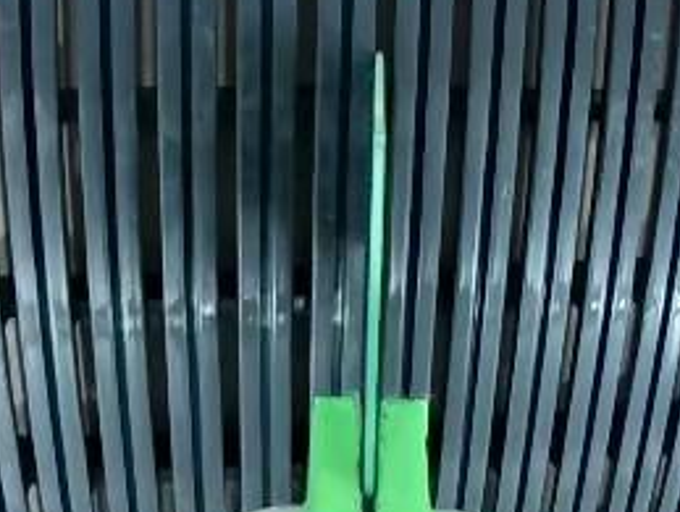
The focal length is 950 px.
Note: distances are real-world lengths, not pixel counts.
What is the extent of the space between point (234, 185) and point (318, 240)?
21 mm

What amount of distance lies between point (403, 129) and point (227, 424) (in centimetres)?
7.9

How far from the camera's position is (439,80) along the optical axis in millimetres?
189

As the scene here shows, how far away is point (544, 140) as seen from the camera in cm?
19.7

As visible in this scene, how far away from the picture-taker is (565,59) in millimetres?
195

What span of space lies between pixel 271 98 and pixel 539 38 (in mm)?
58

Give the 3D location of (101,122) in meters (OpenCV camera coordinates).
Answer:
(-0.048, -0.026, 0.182)

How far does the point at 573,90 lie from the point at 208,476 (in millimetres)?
121

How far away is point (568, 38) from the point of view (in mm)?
193

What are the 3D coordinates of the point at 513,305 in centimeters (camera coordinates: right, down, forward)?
(4.0, 1.2, 21.3)

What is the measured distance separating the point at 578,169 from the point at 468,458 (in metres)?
0.075

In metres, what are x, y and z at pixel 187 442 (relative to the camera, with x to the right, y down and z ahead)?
(-0.035, 0.043, 0.211)

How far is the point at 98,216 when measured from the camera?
0.621 feet

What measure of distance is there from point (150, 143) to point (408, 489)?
0.320 ft

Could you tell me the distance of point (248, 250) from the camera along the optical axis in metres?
0.197

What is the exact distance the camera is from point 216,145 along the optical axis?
0.190 meters

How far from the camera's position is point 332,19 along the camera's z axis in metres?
0.181

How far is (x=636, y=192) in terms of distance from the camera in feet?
0.671
